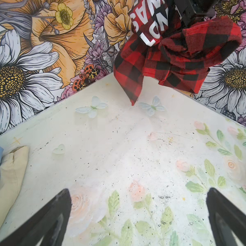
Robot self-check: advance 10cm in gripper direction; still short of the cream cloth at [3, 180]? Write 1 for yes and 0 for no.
1
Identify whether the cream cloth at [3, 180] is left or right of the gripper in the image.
Left for the cream cloth at [3, 180].
